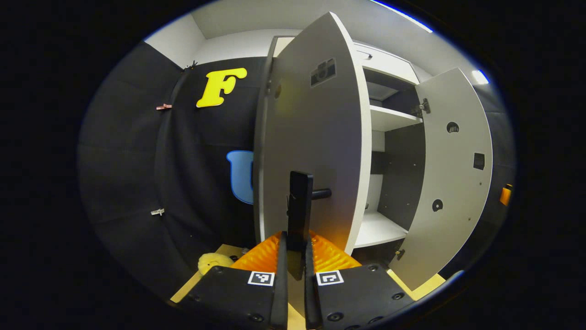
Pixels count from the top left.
closer one (the point at (x=276, y=78), the white shelves at pixel (x=391, y=117)) - the point at (x=276, y=78)
the point at (x=374, y=206) distance to camera - 643 mm
the point at (x=181, y=140) depth - 662 mm
shallower of the point at (x=308, y=196) and the point at (x=281, y=143) - the point at (x=308, y=196)
the point at (x=178, y=157) camera range - 668 mm
measured depth of the point at (x=408, y=146) - 431 mm
